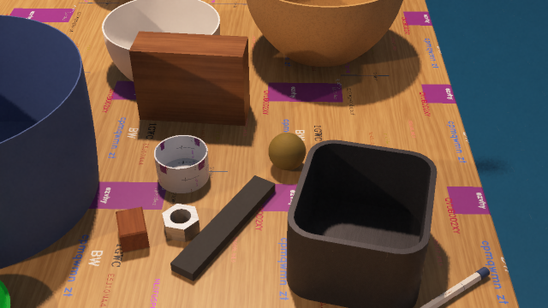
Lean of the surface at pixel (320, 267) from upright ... 0°
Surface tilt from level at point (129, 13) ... 86°
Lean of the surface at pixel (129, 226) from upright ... 90°
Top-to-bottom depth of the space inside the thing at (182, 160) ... 3 cm
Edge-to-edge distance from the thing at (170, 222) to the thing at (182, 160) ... 3 cm
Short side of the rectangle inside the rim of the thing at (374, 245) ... 11 cm
